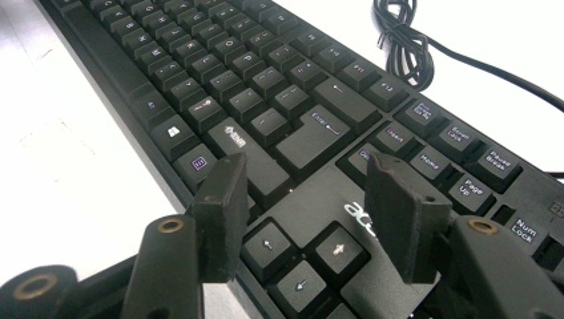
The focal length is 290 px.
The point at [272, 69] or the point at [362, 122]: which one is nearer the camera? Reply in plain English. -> The nearer one is the point at [362, 122].
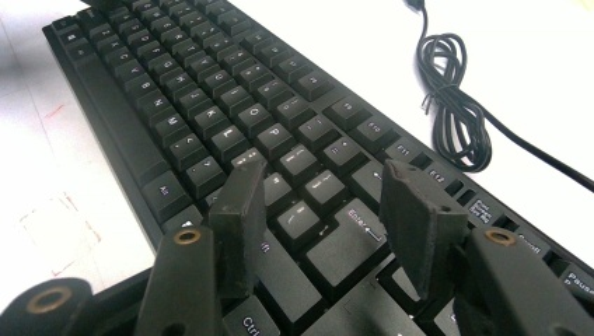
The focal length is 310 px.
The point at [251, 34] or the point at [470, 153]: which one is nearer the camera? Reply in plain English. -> The nearer one is the point at [470, 153].
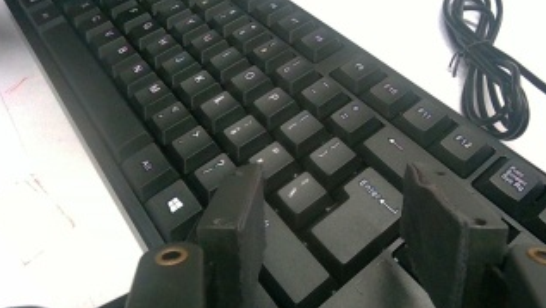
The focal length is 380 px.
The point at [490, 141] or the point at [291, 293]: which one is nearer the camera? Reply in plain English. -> The nearer one is the point at [291, 293].
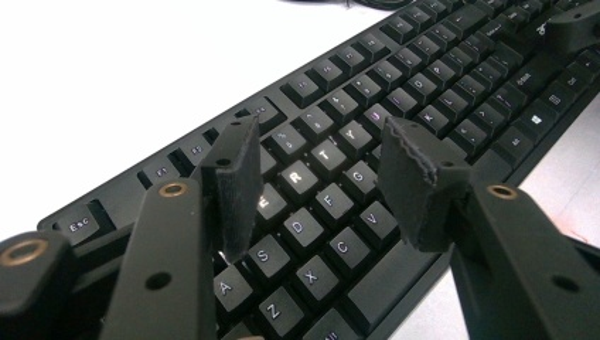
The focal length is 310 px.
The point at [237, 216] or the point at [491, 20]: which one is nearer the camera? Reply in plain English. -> The nearer one is the point at [237, 216].
